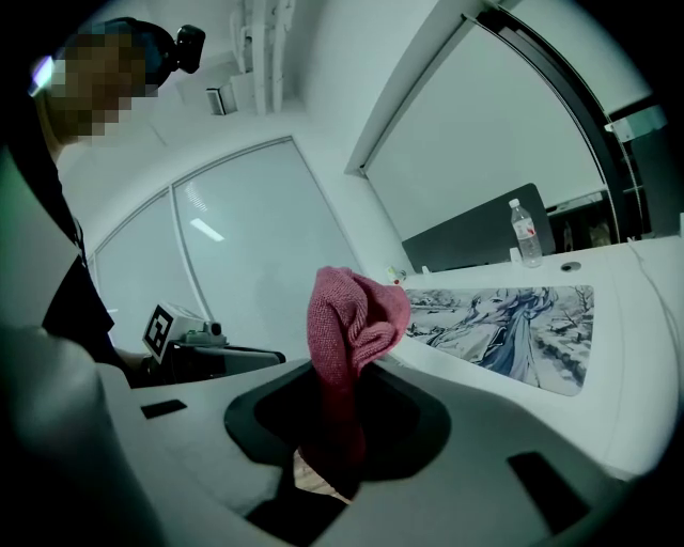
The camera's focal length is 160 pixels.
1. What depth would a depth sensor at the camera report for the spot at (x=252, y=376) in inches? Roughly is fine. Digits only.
3
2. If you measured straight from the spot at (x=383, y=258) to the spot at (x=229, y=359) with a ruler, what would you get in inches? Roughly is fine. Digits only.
49
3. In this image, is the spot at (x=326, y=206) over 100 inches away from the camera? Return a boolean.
False
